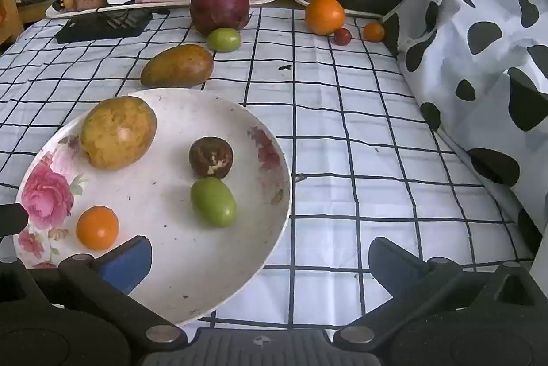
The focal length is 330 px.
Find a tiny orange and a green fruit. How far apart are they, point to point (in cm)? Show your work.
Tiny orange: at (97, 227), depth ≈ 19.0 cm
Green fruit: at (212, 199), depth ≈ 20.9 cm
Difference across the image ≈ 7.6 cm
Depth difference = 20.9 - 19.0 = 1.9 cm
Straight-line distance = √(difference across the image² + depth difference²) = √(7.6² + 1.9²) = 7.8 cm
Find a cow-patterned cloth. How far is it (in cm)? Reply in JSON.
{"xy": [507, 49], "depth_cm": 28.4}
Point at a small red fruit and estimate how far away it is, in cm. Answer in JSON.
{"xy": [342, 37], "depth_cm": 38.6}
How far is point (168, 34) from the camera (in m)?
0.41
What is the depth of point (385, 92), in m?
0.33
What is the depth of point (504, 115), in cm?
23.5
